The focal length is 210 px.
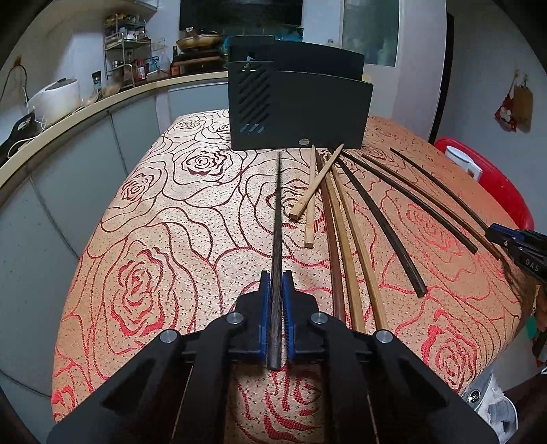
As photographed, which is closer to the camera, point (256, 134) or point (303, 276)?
point (303, 276)

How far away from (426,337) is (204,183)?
0.240m

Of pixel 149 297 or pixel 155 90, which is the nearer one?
pixel 149 297

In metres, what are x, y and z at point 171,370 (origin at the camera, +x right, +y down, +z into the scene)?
(-0.034, 0.049, 0.053)

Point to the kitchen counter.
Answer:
(85,109)

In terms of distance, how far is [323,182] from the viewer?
0.708 feet

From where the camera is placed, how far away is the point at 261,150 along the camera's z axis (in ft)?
0.922

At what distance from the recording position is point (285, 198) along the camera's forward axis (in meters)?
0.198

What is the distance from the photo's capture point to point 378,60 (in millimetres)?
763

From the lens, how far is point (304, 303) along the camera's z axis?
0.092 metres

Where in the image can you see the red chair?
(492, 184)

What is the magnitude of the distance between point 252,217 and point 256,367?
11.8 centimetres

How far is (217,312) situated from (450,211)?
0.907 ft

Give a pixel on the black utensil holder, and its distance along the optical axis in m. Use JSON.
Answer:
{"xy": [297, 113], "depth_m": 0.255}

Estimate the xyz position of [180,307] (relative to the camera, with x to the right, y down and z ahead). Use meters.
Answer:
(-0.057, 0.050, 0.114)

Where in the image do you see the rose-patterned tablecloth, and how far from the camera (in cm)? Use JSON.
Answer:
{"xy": [191, 219], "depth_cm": 17.3}

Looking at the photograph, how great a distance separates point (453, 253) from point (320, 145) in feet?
0.771

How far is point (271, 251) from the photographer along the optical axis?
150mm

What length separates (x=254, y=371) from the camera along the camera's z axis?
3.55 inches

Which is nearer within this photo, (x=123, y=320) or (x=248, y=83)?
(x=123, y=320)

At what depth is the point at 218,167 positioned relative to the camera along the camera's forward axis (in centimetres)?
24.2
